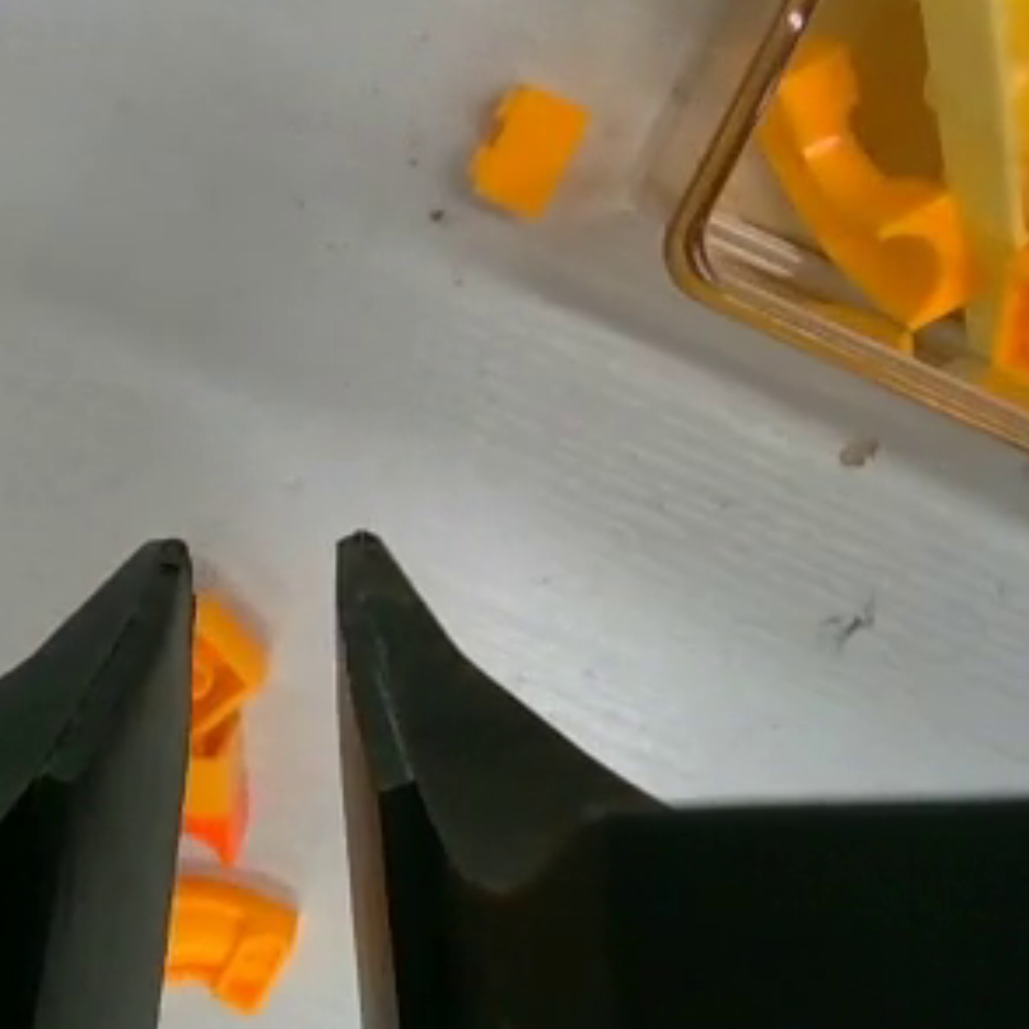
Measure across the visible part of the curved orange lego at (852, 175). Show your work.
Actual span ~ 3.5 cm
Endpoints: (783, 81), (951, 309)
Apparent span = sqrt((951 - 783)**2 + (309 - 81)**2) = 283 px
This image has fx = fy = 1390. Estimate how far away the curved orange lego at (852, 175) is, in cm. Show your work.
Depth = focal length * actual span / apparent span = 1390 * 3.5 / 283 = 17.2 cm
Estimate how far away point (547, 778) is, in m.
0.083
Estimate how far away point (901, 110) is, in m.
0.174
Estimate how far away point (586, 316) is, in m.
0.202
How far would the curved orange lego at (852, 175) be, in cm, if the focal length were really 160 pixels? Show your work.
Depth = focal length * actual span / apparent span = 160 * 3.5 / 283 = 2.0 cm
